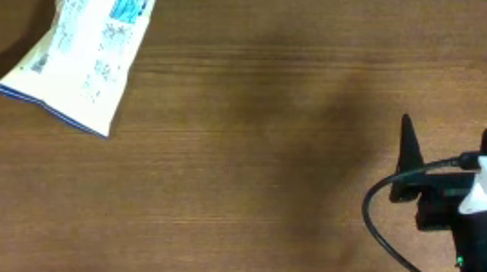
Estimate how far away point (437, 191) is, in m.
0.702
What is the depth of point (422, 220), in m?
0.729
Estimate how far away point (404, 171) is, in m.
0.716
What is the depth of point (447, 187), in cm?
70.3
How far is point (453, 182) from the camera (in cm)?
70.5
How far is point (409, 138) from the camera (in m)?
0.749
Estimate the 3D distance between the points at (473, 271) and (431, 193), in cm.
7.1
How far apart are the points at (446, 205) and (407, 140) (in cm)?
6.9
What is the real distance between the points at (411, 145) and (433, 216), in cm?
6.4
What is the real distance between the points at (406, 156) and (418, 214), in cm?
5.7
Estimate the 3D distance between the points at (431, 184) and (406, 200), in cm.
4.4
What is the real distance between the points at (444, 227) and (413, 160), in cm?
7.4
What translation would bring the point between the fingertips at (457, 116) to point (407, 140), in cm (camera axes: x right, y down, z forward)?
-5.5, 1.8, -3.2
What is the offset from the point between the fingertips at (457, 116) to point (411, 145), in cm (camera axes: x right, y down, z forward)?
-5.4, 2.2, -3.8
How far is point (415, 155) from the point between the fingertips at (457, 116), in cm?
7.8
